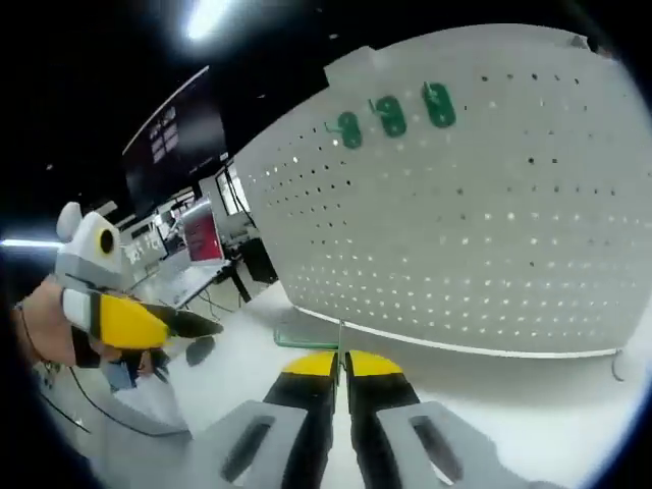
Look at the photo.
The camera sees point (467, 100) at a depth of 5 inches.
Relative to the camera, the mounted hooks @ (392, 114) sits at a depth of 7 inches.
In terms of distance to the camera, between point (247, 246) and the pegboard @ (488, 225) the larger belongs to point (247, 246).
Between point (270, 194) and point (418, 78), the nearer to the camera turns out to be point (418, 78).
